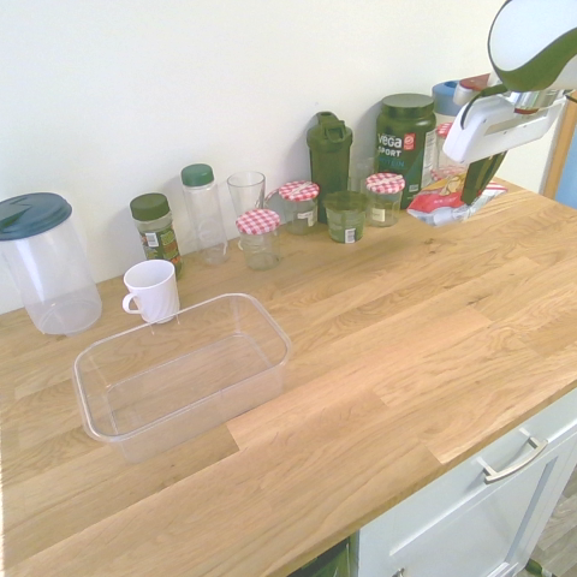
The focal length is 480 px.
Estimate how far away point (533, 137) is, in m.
0.68
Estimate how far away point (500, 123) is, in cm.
61.3
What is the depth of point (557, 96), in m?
0.60
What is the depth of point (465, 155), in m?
0.61
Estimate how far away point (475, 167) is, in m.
0.69
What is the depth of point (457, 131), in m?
0.60
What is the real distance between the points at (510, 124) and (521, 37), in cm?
20.0
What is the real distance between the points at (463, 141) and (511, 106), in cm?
7.3
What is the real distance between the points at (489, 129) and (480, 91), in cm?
5.7
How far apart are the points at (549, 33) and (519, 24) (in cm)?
3.2
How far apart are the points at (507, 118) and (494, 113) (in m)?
0.04
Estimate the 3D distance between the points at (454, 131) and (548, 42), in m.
0.18
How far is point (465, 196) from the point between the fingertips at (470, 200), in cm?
1.1
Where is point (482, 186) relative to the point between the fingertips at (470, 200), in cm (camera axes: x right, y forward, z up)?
0.7, -3.0, 1.4
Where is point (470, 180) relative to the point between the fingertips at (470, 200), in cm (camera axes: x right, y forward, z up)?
-1.1, -2.9, 2.4
